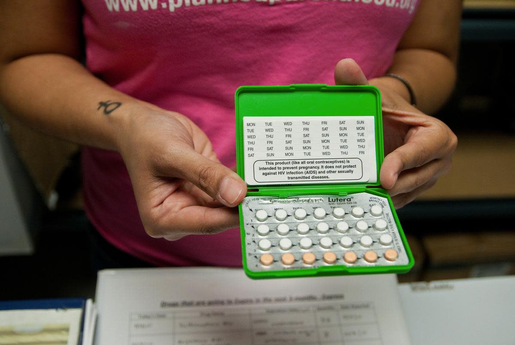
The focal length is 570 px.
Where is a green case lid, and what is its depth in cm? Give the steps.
Pixel: (311, 108)
Edge pixels: (236, 114), (382, 123)
Span in pixels = √((382 - 236)² + (123 - 114)²) = 146 px
True span ≈ 8.0 cm
Distance from the camera = focal length · true span / span in pixels = 570 · 8.0 / 146 = 31.2 cm
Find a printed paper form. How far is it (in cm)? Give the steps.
Pixel: (309, 149)
Edge pixels: (244, 149), (375, 149)
Span in pixels = 375 - 244 = 131 px
True span ≈ 7.0 cm
Distance from the camera = focal length · true span / span in pixels = 570 · 7.0 / 131 = 30.5 cm
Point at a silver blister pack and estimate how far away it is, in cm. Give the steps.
Pixel: (317, 236)
Edge pixels: (245, 229), (398, 232)
Span in pixels = √((398 - 245)² + (232 - 229)²) = 153 px
True span ≈ 7.9 cm
Distance from the camera = focal length · true span / span in pixels = 570 · 7.9 / 153 = 29.4 cm
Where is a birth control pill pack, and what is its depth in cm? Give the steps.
Pixel: (314, 183)
Edge pixels: (288, 86), (339, 273)
Span in pixels = √((339 - 288)² + (273 - 86)²) = 194 px
True span ≈ 10.3 cm
Distance from the camera = focal length · true span / span in pixels = 570 · 10.3 / 194 = 30.3 cm
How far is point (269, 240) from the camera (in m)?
0.288
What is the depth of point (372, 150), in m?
0.309
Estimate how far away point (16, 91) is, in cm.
36.3
